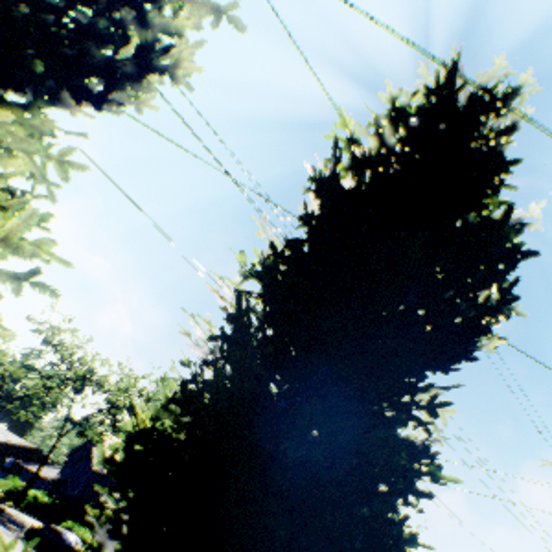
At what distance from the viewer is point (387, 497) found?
553cm

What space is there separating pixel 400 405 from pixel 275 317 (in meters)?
1.91

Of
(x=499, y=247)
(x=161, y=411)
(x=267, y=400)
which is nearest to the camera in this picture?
(x=267, y=400)

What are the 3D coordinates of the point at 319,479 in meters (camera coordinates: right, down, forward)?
(0.46, 2.21, 6.06)

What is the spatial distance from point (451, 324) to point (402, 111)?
3.03 meters

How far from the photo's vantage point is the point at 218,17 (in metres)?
5.30

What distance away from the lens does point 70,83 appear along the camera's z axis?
18.6 feet

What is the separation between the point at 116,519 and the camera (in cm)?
690

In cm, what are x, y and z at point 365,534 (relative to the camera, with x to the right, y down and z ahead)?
(93, 271, 577)

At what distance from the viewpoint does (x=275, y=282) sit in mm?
7800

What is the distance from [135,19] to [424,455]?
5028 mm

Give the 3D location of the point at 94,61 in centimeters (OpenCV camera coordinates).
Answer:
(-166, -187, 578)

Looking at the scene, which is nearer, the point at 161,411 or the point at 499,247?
the point at 161,411

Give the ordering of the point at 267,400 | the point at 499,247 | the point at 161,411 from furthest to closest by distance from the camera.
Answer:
1. the point at 499,247
2. the point at 161,411
3. the point at 267,400

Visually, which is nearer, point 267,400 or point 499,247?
point 267,400

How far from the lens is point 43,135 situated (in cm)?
484

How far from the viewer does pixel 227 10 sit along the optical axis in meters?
5.29

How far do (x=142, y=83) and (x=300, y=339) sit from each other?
3.64 m

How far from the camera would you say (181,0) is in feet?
17.1

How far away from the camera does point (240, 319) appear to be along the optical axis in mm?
6590

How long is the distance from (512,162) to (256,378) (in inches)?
170

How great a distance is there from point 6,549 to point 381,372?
5.12 m

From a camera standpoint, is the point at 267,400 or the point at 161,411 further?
the point at 161,411
